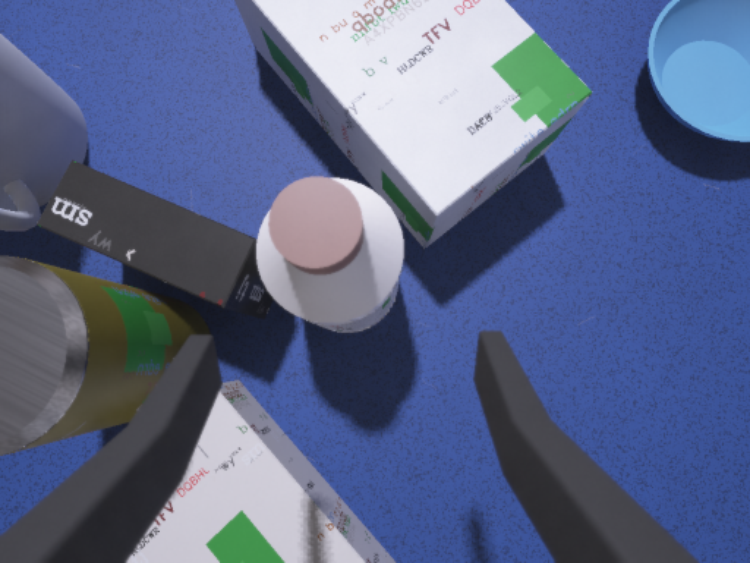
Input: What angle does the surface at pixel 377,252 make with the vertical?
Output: Approx. 33 degrees
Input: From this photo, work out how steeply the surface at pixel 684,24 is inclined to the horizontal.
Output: Approx. 49 degrees
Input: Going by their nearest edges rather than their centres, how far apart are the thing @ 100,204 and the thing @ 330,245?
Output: Approx. 0.6 cm
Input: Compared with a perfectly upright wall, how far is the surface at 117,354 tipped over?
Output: Approx. 0 degrees
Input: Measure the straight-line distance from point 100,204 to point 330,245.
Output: Approx. 12.9 cm
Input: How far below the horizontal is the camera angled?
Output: Approx. 81 degrees
